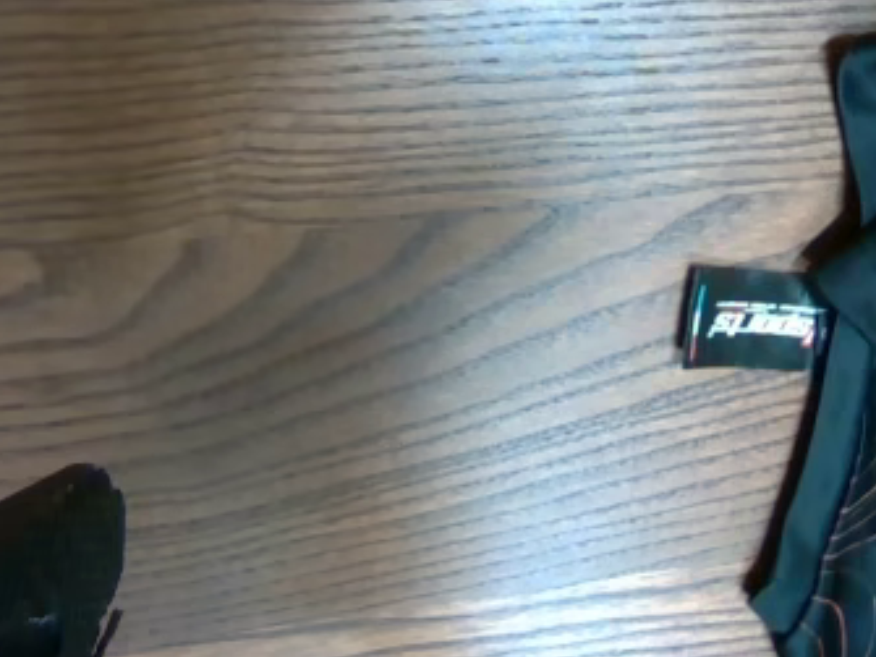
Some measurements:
Q1. Is the 50 mm opening of the gripper wide enough for the small dark tag?
A1. Yes.

Q2. State which way the small dark tag must move sideways for it to be horizontally centred in the photo.
A2. Left.

